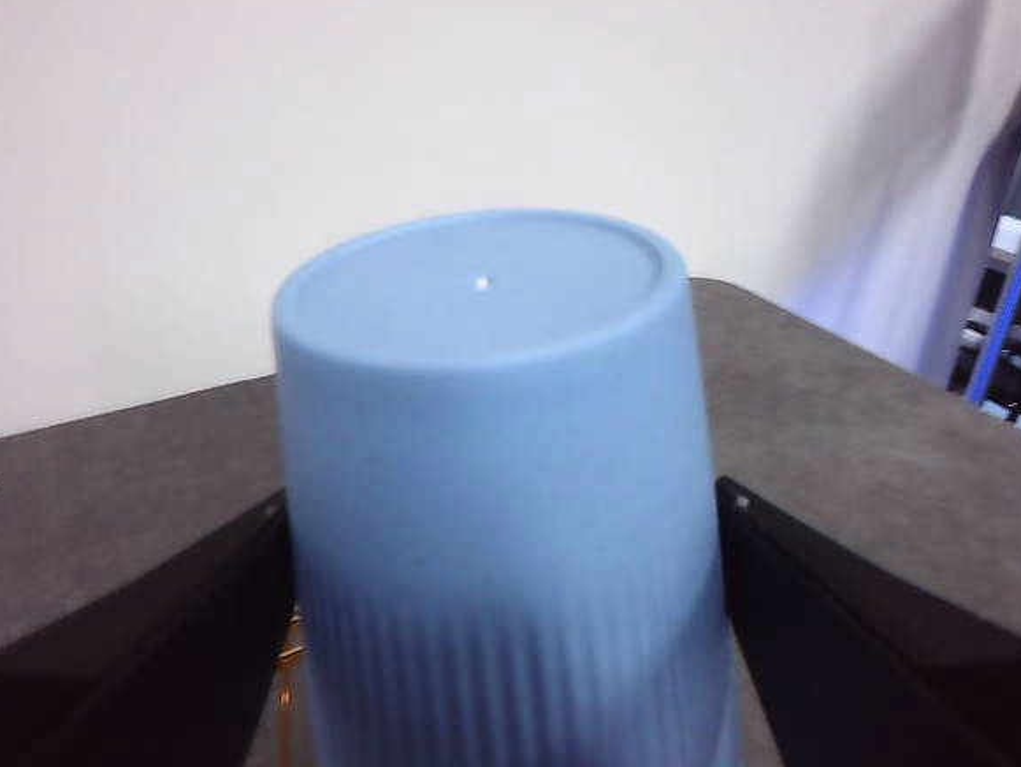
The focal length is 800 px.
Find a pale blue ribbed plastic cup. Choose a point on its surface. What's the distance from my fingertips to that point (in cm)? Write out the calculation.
Where the fingertips would meet: pixel (508, 507), depth: about 13.3 cm
Pale blue ribbed plastic cup: pixel (501, 484), depth: about 8.8 cm
Ahead = object depth - fingertip depth = 8.8 - 13.3 = -4.5 cm
Right of the fingertips: about -0.1 cm
Down from the fingertips: about -1.1 cm
Total distance = sqrt(ahead^2 + right^2 + down^2) = sqrt((-4.5)^2 + (-0.1)^2 + (-1.1)^2) = 4.6 cm
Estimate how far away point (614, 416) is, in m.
0.092
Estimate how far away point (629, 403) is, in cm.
9.3
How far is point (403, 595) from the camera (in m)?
0.093
